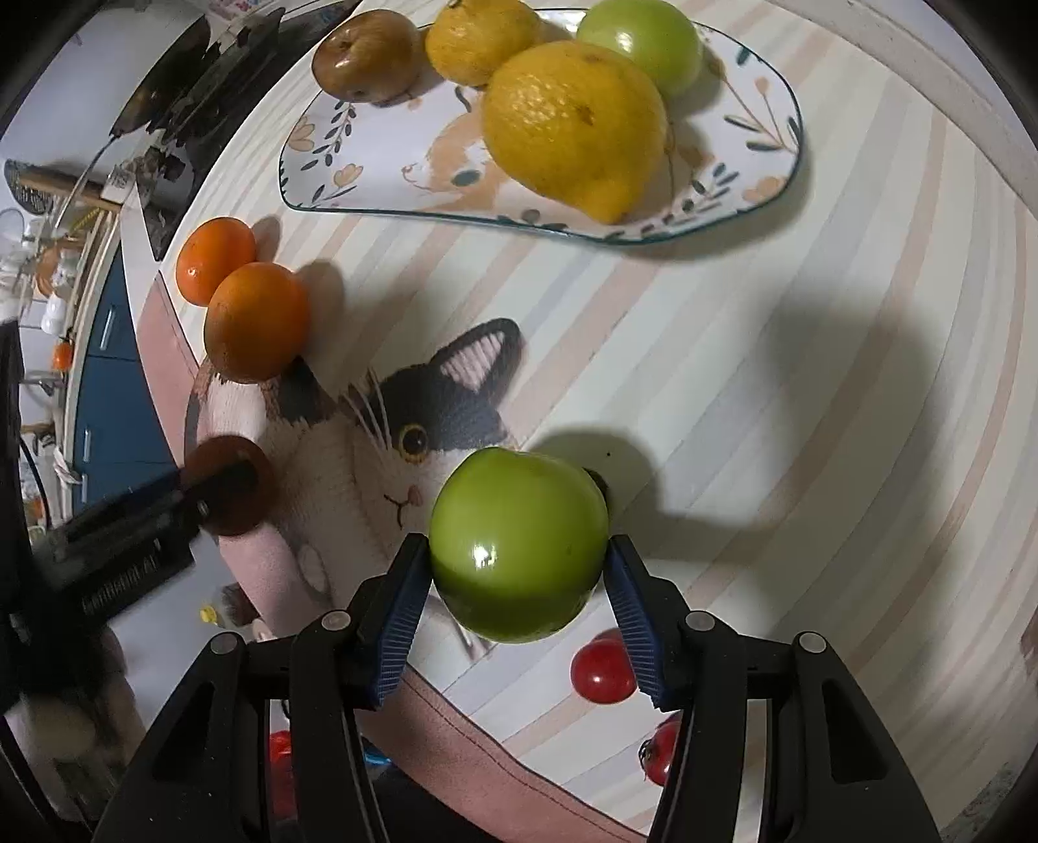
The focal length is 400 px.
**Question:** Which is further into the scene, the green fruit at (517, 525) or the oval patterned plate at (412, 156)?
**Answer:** the oval patterned plate

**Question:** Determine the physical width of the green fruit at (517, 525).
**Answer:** 0.048 meters

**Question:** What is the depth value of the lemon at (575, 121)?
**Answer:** 0.085 meters

